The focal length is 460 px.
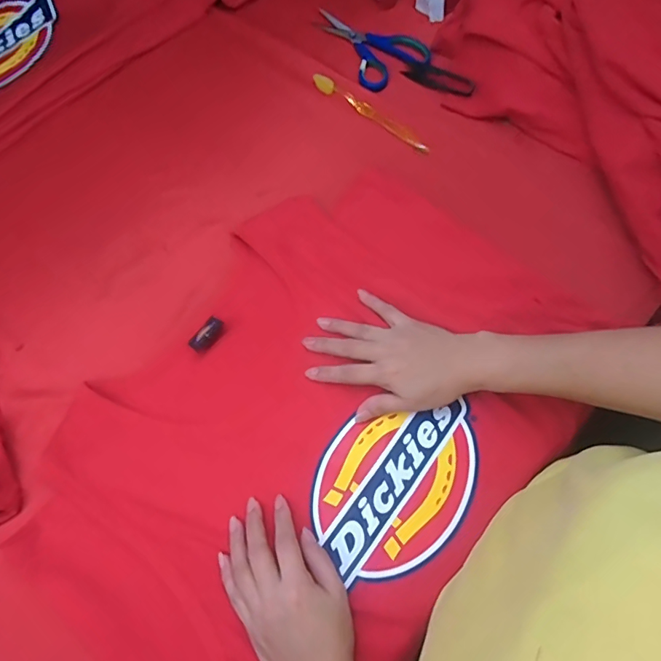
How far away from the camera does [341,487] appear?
0.432 metres

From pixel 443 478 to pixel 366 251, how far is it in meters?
0.243

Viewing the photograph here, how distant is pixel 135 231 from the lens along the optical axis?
1.782 ft

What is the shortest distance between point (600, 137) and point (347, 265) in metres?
0.313

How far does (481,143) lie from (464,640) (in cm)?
50.1

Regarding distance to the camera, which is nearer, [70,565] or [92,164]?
[70,565]

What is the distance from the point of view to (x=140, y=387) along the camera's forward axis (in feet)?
1.522

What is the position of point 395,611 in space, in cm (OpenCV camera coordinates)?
(5.6, 24.0, 39.5)

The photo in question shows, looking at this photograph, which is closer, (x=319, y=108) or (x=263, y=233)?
(x=263, y=233)

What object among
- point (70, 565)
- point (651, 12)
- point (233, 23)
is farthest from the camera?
point (233, 23)

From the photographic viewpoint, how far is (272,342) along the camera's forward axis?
47.9 cm

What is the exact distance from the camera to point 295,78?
0.614 meters

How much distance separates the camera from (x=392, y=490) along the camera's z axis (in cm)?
42.7

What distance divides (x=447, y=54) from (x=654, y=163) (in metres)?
0.287

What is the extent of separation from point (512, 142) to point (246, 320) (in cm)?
37.5

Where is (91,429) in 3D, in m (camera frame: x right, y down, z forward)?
(-0.233, 0.097, 0.450)

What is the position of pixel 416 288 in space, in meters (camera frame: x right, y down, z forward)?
(0.090, -0.044, 0.480)

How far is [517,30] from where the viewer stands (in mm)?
539

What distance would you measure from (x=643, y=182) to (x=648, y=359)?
0.764 ft

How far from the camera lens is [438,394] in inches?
16.73

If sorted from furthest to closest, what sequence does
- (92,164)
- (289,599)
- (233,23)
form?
(233,23)
(92,164)
(289,599)

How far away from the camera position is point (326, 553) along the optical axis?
1.322 feet

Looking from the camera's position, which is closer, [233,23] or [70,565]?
[70,565]
